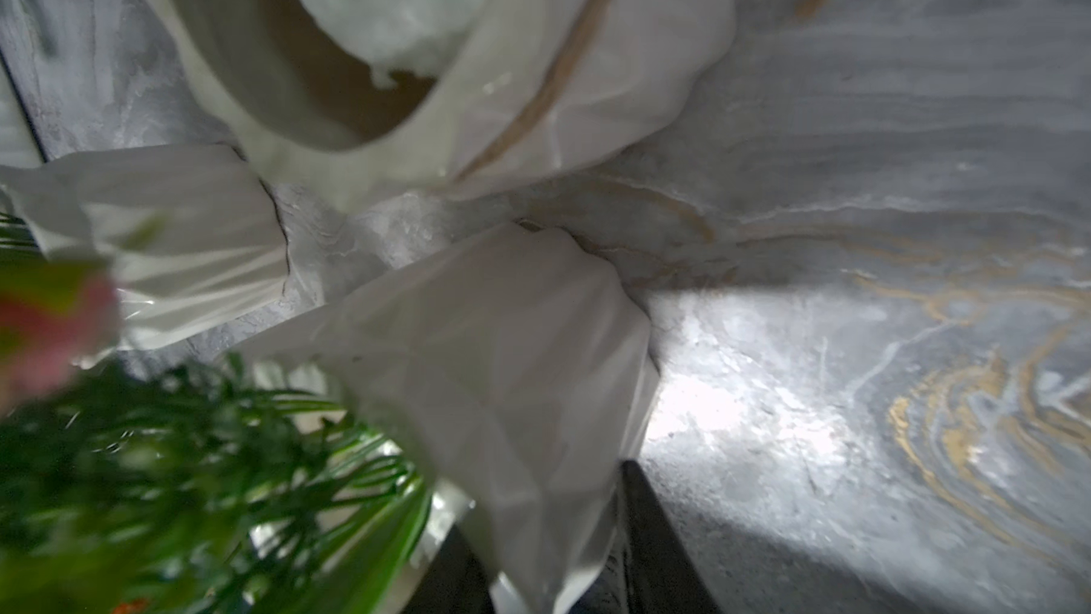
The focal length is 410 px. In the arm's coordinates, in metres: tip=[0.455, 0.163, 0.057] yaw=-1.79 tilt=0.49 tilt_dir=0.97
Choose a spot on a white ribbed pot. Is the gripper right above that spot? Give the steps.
White ribbed pot: pixel (167, 211)
Where the gripper would land: (629, 384)
Error right in the picture ≈ -0.199 m
Error up in the picture ≈ 0.043 m
Picture right, in the arm's axes = (cos(yaw), sin(yaw)) = (cos(-1.79), sin(-1.79)) = (-0.217, -0.976)
Picture up, in the arm's axes = (-sin(yaw), cos(yaw)) = (0.976, -0.217)
Move = error right * picture right + error up * picture up = -0.199 * (-0.217, -0.976) + 0.043 * (0.976, -0.217) = (0.085, 0.185) m
Target = tip + move = (0.455, 0.163) + (0.085, 0.185) = (0.540, 0.348) m
Distance to move = sqrt(0.085^2 + 0.185^2) = 0.204 m
Lined up (within 0.02 m)? 0.204 >= 0.02, so no
